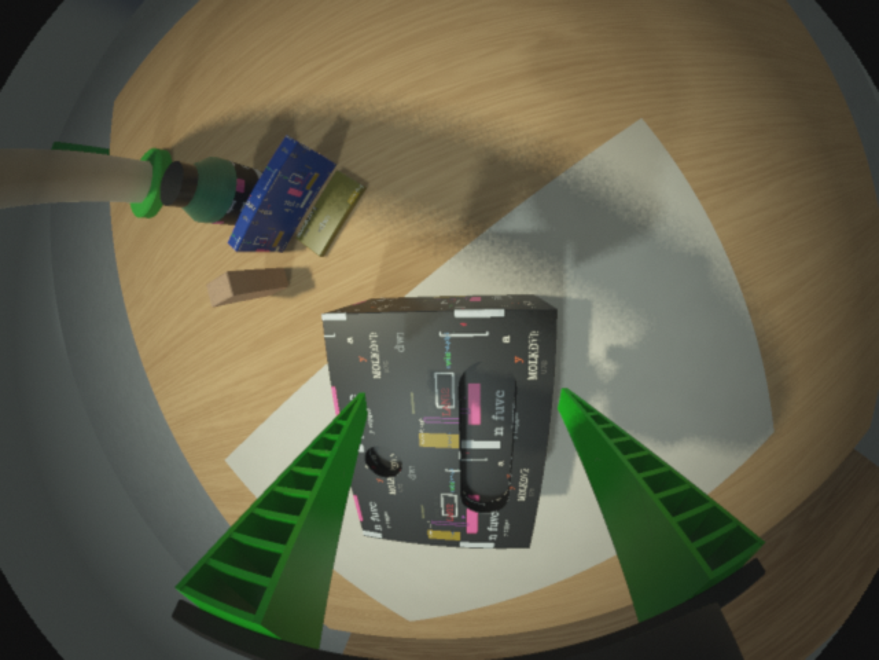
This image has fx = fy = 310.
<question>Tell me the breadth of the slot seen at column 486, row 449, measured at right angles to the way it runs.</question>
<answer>2.9 centimeters</answer>
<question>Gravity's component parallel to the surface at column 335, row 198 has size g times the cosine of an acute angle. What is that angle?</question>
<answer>90°</answer>
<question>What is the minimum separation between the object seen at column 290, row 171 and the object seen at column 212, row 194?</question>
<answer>1.0 centimeters</answer>
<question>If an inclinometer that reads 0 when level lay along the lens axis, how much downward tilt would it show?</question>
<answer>75°</answer>
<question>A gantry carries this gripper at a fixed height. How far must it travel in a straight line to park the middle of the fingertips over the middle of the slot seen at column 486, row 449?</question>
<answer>4.4 centimeters</answer>
